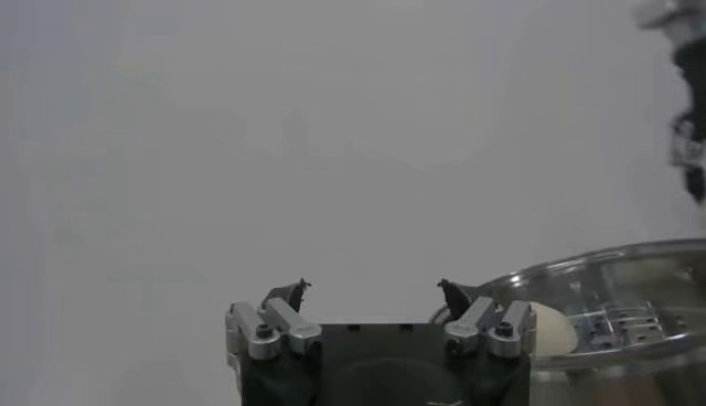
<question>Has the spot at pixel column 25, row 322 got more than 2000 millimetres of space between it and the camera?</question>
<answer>No</answer>
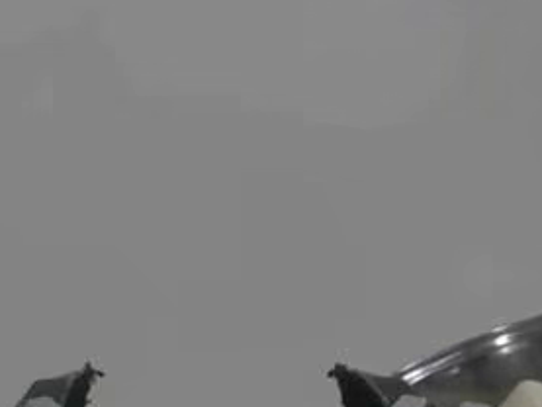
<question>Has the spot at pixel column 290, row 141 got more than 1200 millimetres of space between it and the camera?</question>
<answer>No</answer>
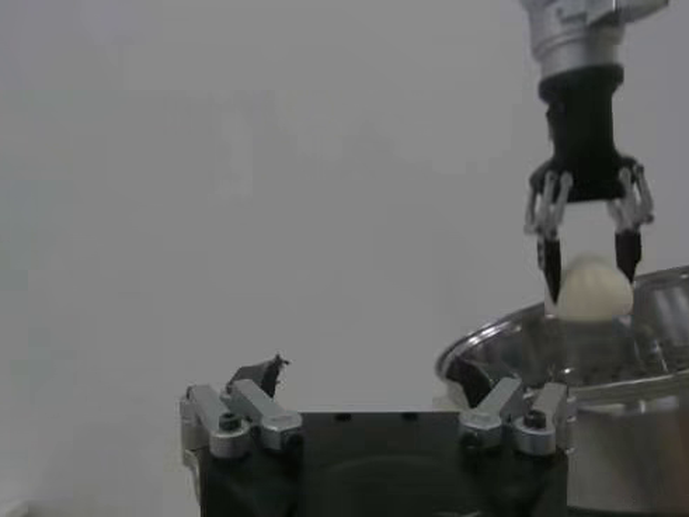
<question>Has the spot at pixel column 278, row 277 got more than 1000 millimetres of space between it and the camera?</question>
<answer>No</answer>
